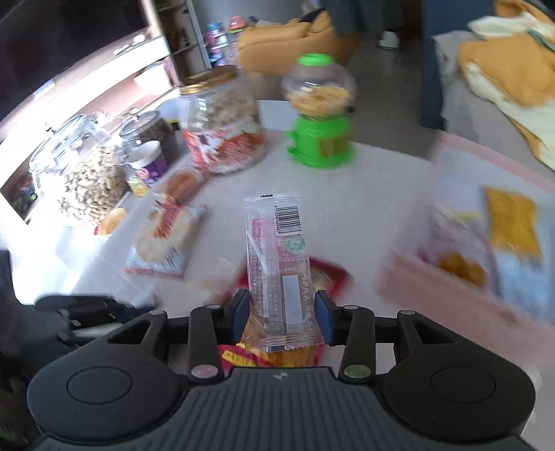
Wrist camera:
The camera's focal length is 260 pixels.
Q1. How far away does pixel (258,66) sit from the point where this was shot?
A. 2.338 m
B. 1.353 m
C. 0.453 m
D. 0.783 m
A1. B.

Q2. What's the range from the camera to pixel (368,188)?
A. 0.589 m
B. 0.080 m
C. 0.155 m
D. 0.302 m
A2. D.

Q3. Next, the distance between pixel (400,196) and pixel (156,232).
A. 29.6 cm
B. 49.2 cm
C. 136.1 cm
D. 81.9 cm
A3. A.

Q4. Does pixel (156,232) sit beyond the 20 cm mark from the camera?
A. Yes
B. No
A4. A.

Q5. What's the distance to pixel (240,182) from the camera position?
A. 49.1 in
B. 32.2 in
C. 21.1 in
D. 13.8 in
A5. D.

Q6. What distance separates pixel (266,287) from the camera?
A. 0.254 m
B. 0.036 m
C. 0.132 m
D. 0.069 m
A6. C.

